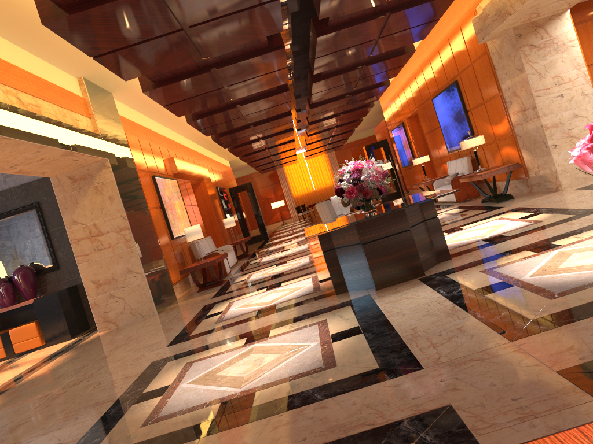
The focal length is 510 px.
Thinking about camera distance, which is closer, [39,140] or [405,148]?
[39,140]

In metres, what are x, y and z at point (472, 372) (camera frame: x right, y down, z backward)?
(0.90, 0.87, -2.62)

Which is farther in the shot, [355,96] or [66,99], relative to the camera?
[355,96]

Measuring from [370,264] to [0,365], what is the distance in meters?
6.86

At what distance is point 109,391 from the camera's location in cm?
452

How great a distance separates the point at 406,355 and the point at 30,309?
8.69m

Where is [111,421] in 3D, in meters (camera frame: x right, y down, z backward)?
(-1.32, 1.58, -3.67)

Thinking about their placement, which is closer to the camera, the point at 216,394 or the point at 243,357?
the point at 216,394

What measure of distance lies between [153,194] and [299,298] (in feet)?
18.7

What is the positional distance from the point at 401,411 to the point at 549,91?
7301 millimetres

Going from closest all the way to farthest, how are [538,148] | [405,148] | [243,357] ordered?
[243,357] → [538,148] → [405,148]

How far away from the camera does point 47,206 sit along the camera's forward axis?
9.64 metres

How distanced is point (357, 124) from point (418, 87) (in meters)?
5.96

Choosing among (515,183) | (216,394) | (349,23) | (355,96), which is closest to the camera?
(216,394)

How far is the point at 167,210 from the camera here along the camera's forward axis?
11195 millimetres

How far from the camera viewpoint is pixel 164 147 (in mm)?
13175

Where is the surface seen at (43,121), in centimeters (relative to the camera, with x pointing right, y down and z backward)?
(-326, -104, -660)

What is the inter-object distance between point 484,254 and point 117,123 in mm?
7144

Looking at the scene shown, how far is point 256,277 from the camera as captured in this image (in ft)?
31.2

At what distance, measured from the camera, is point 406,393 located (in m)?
2.61

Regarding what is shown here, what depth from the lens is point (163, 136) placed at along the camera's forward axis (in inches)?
530

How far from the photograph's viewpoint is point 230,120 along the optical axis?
1142cm

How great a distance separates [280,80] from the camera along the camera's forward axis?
9186 millimetres
